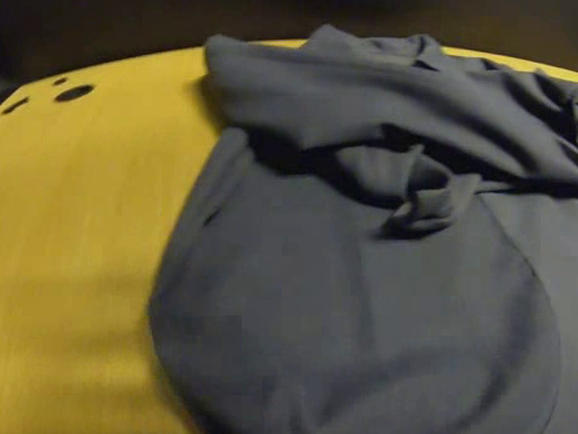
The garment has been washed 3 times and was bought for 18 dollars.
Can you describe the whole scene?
A dark bluish-grey piece of clothing lies crumpled and partly folded on a yellow surface. A few dark marks or holes show near the top left, and the background beyond the edge is dark.
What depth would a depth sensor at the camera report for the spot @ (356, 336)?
154 millimeters
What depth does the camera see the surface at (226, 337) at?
154 millimeters
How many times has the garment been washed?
The garment has been washed 3 times.
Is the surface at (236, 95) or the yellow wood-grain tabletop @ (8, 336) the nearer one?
The yellow wood-grain tabletop @ (8, 336)
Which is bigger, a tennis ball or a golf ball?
A tennis ball
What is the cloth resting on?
It is resting on a yellow surface that looks like a tabletop.
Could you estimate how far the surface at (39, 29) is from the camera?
435 millimeters
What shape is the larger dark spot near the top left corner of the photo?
Oval
